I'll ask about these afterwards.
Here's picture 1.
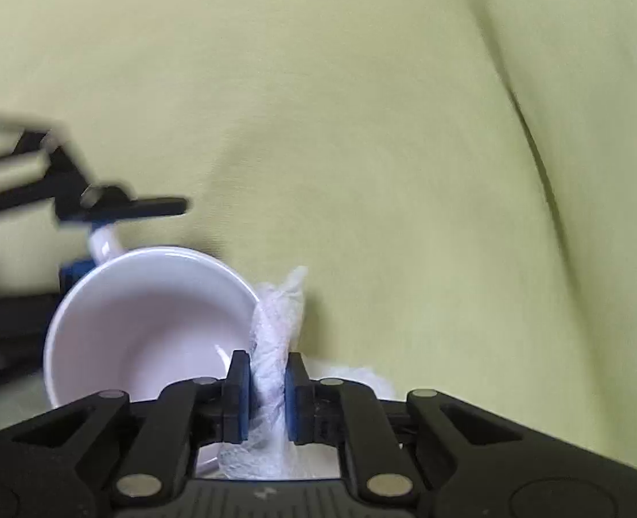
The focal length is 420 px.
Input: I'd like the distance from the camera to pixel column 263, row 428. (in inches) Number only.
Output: 4.0
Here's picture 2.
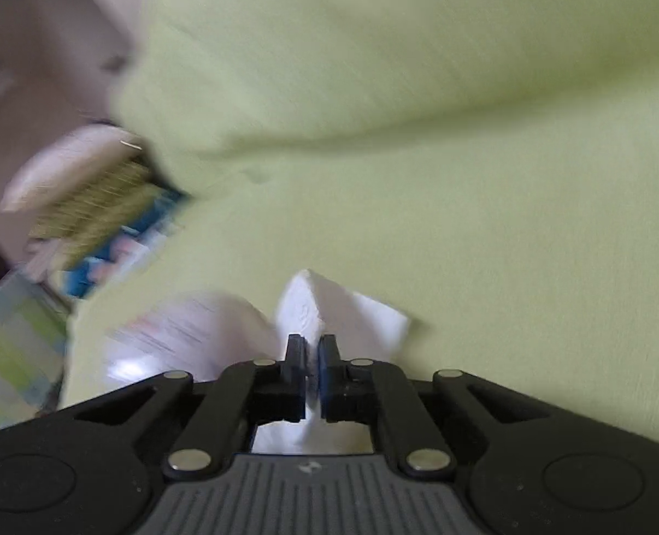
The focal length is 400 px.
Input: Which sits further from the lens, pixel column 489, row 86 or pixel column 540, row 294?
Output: pixel column 489, row 86
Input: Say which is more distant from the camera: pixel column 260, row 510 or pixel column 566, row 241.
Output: pixel column 566, row 241
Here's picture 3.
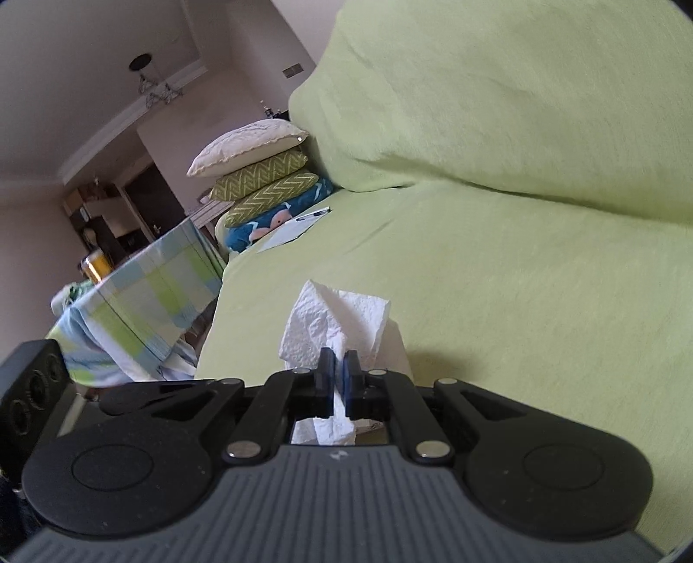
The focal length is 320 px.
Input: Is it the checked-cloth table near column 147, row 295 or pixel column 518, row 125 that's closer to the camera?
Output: pixel column 518, row 125
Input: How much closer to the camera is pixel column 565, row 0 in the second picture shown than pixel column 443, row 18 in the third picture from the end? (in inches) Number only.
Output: 7.1
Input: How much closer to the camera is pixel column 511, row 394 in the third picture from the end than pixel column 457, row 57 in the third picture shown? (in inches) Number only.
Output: 3.6
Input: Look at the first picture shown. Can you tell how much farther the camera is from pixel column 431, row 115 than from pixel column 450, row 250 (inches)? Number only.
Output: 1.9
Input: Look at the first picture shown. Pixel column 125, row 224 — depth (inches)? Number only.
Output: 8.5
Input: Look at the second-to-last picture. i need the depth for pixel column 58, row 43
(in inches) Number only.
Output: 90.6
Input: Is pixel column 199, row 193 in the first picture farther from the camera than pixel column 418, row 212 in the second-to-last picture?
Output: no
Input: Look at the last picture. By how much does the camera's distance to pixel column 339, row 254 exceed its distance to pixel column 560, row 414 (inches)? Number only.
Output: 17.6
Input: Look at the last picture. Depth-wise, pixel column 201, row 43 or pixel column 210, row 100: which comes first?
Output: pixel column 201, row 43
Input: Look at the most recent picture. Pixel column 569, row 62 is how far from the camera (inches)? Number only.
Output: 7.3
